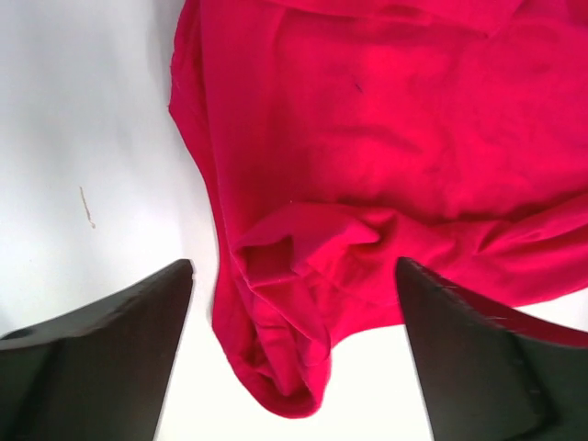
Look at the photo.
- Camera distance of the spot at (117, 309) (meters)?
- Around 0.092 m.
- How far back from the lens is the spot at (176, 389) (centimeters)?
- Approximately 27.6 cm.
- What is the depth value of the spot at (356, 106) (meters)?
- 0.187 m.
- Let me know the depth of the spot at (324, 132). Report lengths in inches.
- 7.4 in.
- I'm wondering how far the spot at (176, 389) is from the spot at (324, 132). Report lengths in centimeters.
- It comes to 22.4 cm.
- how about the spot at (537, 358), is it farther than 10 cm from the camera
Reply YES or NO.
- NO
